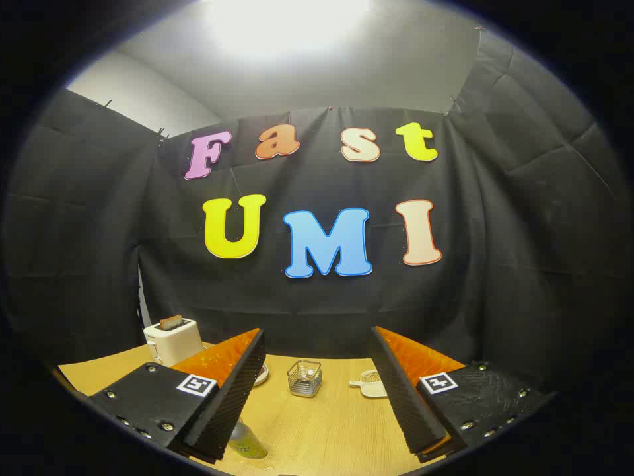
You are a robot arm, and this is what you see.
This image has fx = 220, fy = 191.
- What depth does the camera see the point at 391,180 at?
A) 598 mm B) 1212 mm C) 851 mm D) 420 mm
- C) 851 mm
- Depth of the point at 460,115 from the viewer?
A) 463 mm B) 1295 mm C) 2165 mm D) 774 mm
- D) 774 mm
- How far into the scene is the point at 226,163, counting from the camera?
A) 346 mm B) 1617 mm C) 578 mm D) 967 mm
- D) 967 mm
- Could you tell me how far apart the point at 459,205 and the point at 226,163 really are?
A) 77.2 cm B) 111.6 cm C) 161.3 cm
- B) 111.6 cm
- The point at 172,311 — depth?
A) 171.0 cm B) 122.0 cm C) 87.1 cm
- C) 87.1 cm
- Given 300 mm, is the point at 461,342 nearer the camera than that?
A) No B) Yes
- A) No
